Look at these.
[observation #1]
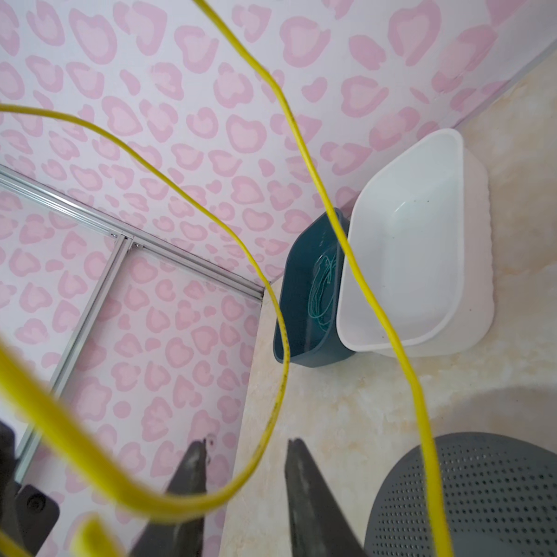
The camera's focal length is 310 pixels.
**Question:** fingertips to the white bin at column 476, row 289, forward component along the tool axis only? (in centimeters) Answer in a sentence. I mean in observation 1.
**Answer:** The axial distance from the jaws to the white bin at column 476, row 289 is 18.2 centimetres.

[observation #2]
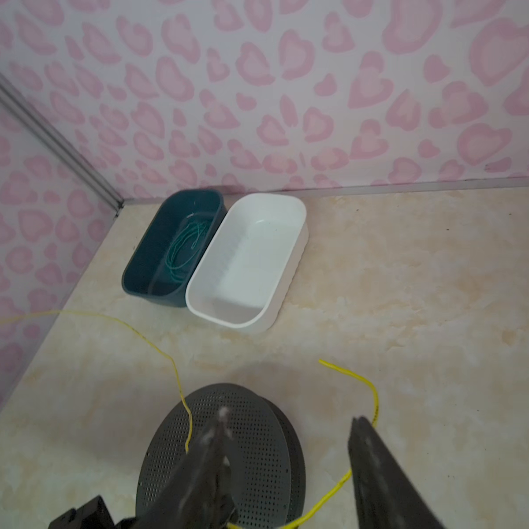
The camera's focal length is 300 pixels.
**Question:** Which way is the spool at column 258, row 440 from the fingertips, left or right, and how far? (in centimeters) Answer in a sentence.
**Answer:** For the fingers to line up with the spool at column 258, row 440, the hand should shift 2.8 centimetres to the left.

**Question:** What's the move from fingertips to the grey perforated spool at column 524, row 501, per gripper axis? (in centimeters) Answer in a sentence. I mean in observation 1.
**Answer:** Along the gripper's own axes, the grey perforated spool at column 524, row 501 is offset from the fingertips by 16.3 centimetres to the right, 9.9 centimetres down and 4.3 centimetres forward.

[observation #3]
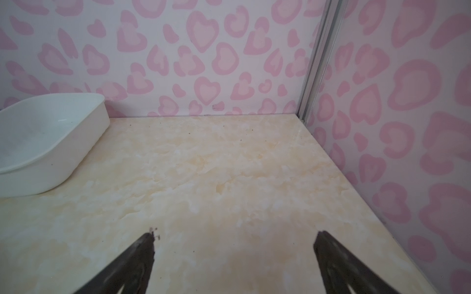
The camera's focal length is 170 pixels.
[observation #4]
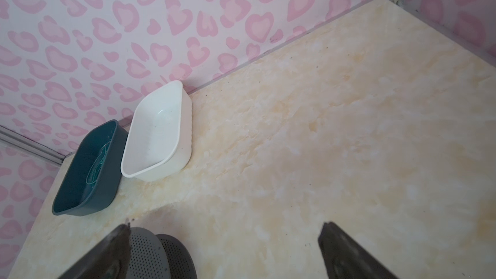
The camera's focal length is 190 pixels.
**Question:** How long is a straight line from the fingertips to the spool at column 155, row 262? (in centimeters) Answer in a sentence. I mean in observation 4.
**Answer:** The Euclidean distance from the gripper fingertips to the spool at column 155, row 262 is 24.0 centimetres.

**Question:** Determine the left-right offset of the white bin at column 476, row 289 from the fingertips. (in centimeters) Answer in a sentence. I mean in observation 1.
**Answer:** To line the gripper up with the white bin at column 476, row 289, it needs to move 21.1 centimetres to the right.

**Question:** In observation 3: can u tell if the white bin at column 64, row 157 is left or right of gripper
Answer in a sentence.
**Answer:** To center on the white bin at column 64, row 157, the arm must translate left.

